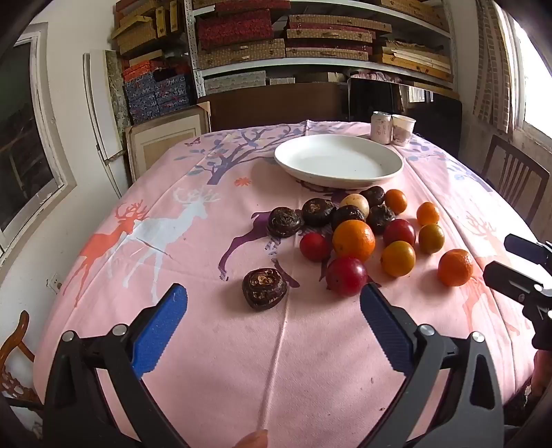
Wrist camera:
Q1. Does a 2.8 cm opening suffice to grasp the dark purple fruit at (284,221) across its width?
A: Yes B: No
A1. B

Q2. As seen in the photo, which lies farther from the camera: the small orange at (353,238) or the white plate?
A: the small orange B: the white plate
A2. B

Q3. Distance from the dark purple fruit at (284,221) to the small orange at (353,238)?
A: 9.0 cm B: 1.9 cm C: 4.2 cm D: 0.9 cm
A3. A

